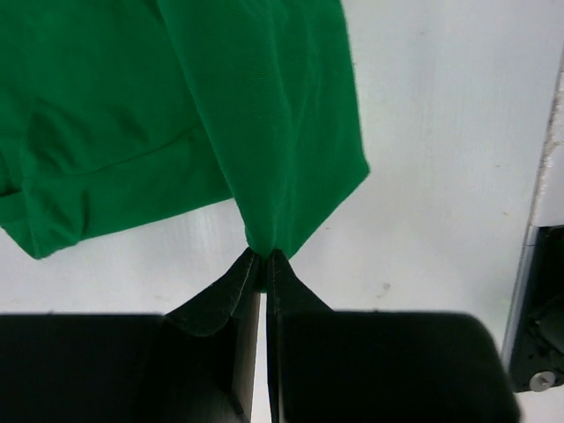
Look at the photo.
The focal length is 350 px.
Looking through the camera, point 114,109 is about 0.238 meters away.
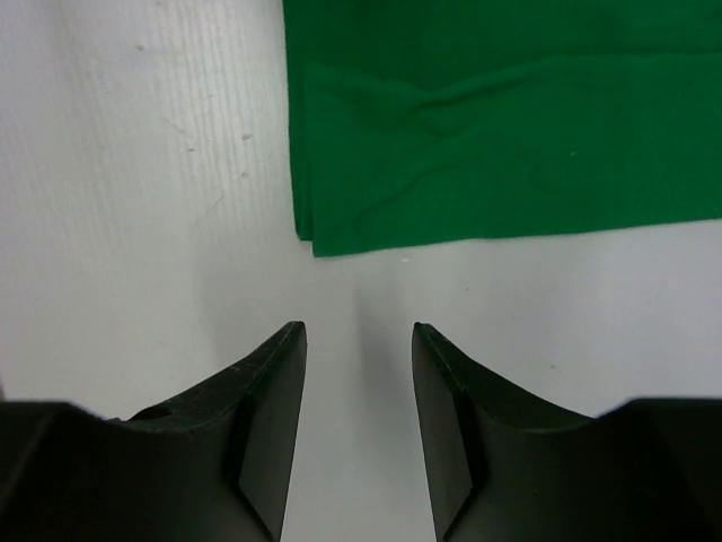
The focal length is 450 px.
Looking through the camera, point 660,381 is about 0.234 meters away.
